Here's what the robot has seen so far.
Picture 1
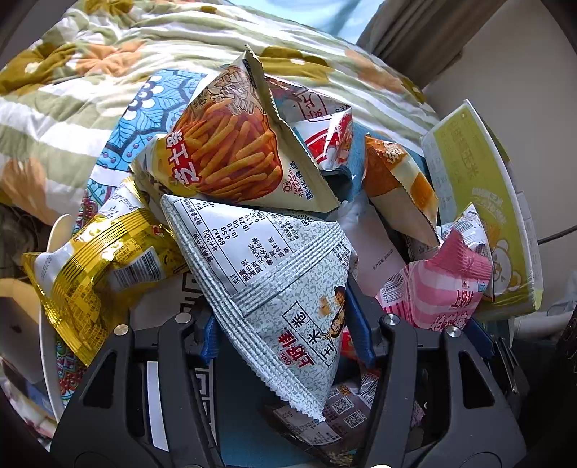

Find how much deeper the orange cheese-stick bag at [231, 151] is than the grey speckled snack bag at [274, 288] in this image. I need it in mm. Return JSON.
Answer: {"answer_mm": 24}
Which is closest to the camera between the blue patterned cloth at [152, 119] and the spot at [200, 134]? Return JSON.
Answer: {"answer": "spot at [200, 134]"}
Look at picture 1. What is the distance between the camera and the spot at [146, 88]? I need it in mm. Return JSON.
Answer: {"answer_mm": 180}
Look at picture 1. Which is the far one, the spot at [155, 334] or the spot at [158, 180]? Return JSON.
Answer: {"answer": "spot at [158, 180]"}
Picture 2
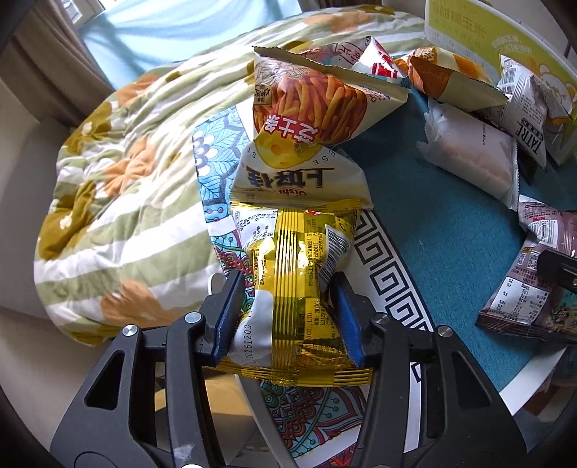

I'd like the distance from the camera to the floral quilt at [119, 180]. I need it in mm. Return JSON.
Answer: {"answer_mm": 584}
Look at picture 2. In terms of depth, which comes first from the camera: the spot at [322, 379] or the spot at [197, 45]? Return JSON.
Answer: {"answer": "spot at [322, 379]"}
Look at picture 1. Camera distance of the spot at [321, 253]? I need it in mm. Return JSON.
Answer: {"answer_mm": 94}
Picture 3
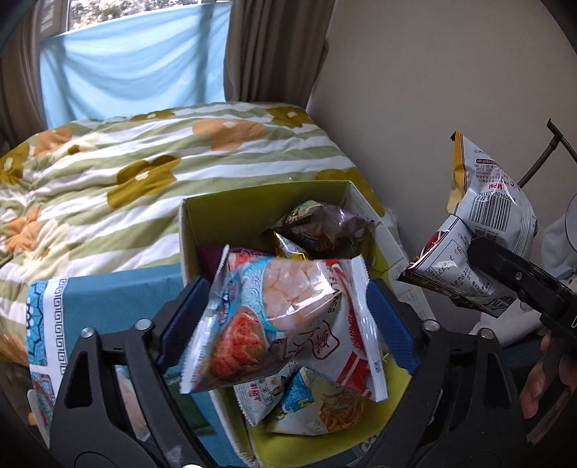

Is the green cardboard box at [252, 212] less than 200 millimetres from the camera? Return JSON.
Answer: {"answer": false}
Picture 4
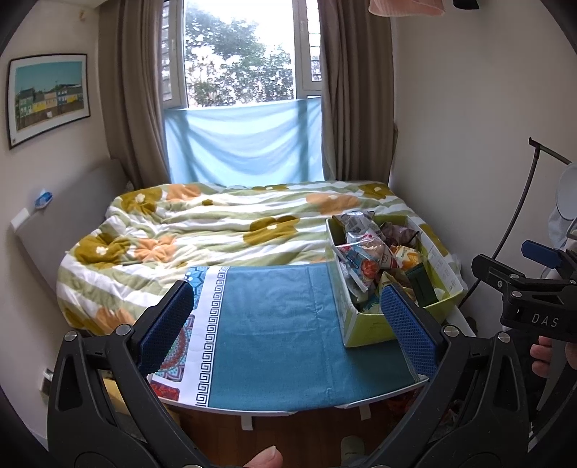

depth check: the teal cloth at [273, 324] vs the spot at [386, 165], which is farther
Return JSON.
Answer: {"answer": "spot at [386, 165]"}
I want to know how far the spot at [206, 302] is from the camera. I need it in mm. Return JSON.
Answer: {"answer_mm": 520}
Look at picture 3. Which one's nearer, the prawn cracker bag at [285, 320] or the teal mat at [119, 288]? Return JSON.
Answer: {"answer": "prawn cracker bag"}
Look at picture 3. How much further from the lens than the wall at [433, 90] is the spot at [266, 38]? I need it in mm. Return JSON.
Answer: {"answer_mm": 356}
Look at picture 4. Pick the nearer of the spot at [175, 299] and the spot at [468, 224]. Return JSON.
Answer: {"answer": "spot at [175, 299]"}
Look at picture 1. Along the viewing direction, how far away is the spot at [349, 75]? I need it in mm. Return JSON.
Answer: {"answer_mm": 681}
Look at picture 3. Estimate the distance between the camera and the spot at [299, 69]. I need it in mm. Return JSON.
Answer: {"answer_mm": 1093}
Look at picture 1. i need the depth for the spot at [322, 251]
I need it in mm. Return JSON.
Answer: {"answer_mm": 95}
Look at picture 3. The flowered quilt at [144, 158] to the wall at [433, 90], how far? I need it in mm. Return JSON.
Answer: {"answer_mm": 1040}
